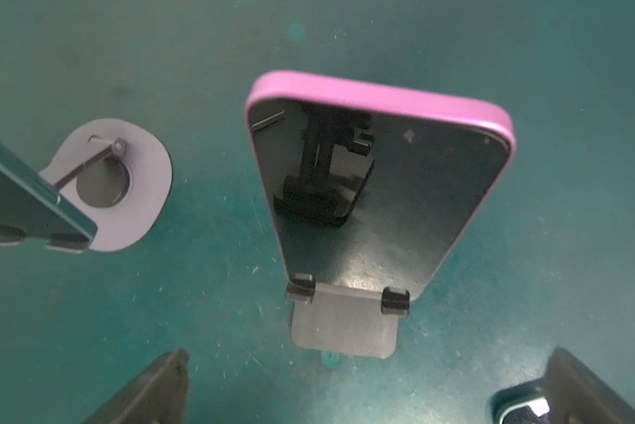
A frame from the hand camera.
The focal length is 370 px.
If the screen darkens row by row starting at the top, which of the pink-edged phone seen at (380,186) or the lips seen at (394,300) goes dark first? the pink-edged phone
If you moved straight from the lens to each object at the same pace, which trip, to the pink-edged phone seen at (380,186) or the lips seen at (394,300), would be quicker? the pink-edged phone
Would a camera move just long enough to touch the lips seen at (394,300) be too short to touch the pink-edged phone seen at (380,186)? no
